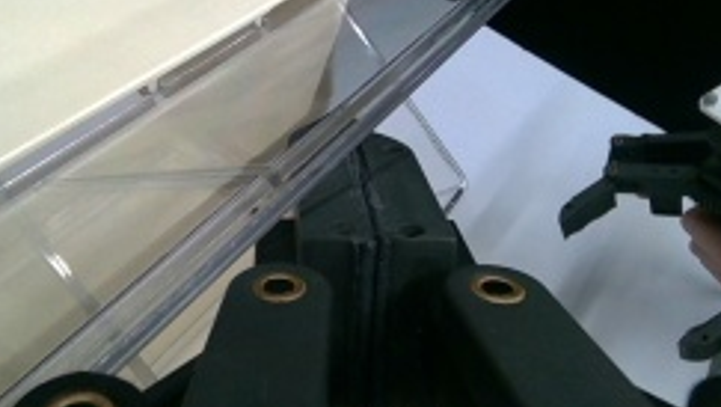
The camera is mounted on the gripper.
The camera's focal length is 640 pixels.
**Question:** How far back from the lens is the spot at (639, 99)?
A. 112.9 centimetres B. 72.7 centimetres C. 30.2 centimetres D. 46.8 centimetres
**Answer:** A

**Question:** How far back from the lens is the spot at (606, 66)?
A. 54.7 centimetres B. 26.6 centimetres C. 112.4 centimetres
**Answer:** C

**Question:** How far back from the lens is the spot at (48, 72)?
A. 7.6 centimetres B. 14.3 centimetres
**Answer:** B

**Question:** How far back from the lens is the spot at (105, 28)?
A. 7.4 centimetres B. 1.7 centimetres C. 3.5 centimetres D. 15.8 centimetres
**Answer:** D

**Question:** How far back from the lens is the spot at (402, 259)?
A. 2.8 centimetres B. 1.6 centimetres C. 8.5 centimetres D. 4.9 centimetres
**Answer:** C

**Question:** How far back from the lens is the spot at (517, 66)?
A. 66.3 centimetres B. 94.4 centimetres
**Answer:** A

